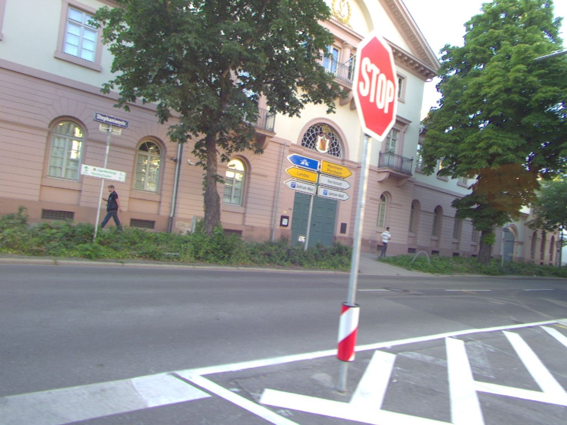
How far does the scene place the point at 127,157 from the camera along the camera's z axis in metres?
15.4

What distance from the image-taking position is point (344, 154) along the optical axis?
22.0 meters

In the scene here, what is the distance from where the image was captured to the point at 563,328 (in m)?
7.25

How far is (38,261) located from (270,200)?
11.6 metres

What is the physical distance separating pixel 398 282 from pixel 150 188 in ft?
37.9

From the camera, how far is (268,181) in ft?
60.6

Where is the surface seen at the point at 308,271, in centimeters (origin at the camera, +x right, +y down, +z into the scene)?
(88, 201, 1224)

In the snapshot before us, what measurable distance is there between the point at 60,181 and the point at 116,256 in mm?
6961

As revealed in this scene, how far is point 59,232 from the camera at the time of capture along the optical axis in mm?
9576

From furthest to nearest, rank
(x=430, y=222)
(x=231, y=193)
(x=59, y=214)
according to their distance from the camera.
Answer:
(x=430, y=222), (x=231, y=193), (x=59, y=214)

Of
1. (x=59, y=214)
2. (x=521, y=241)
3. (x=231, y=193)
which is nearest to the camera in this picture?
(x=59, y=214)

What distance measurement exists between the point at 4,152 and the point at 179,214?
21.1 ft

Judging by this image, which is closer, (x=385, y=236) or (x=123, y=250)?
(x=123, y=250)

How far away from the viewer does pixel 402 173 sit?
22843mm

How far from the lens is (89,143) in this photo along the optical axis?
14609 millimetres

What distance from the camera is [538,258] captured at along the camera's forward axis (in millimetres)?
38490

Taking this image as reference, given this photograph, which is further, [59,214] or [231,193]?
[231,193]

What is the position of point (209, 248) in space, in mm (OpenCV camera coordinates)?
(-2302, 1094, 11058)

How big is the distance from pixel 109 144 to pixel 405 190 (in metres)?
18.5

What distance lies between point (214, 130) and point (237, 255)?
3.83m

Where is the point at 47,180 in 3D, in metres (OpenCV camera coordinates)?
(-9.10, -1.17, 14.10)

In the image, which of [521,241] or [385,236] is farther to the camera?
[521,241]

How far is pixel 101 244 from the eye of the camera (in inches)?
383
